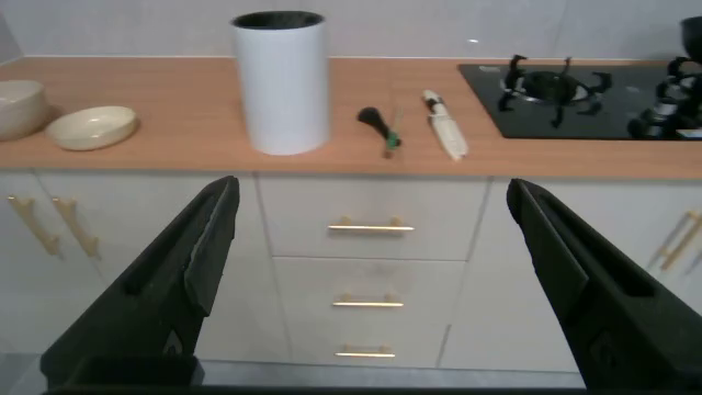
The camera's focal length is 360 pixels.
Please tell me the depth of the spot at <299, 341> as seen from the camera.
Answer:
86.6 centimetres
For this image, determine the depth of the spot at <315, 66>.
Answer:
50.7 centimetres
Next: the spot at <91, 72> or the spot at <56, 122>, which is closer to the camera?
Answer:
The spot at <56, 122>
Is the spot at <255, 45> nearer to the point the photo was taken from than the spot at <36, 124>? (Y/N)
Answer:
Y
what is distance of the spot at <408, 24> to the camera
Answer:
92.4 centimetres
